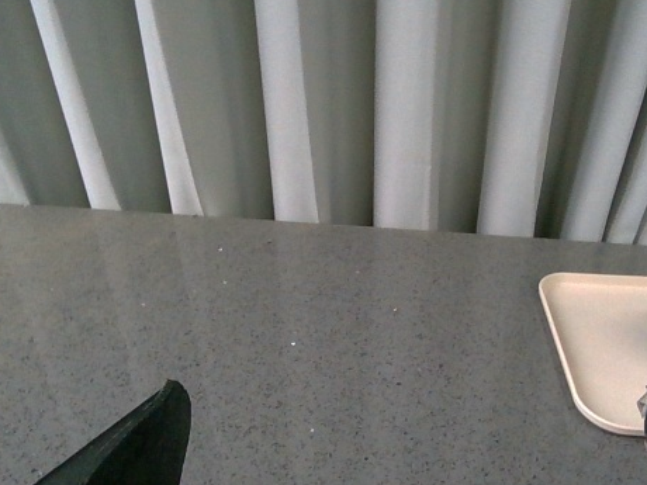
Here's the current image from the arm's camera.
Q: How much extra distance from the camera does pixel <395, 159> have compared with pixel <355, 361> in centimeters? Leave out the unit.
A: 18.9
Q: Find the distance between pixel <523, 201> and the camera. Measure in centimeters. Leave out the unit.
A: 66.1
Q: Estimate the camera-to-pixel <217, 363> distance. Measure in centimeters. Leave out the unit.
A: 47.5
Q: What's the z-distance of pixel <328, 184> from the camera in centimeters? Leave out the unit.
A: 70.6
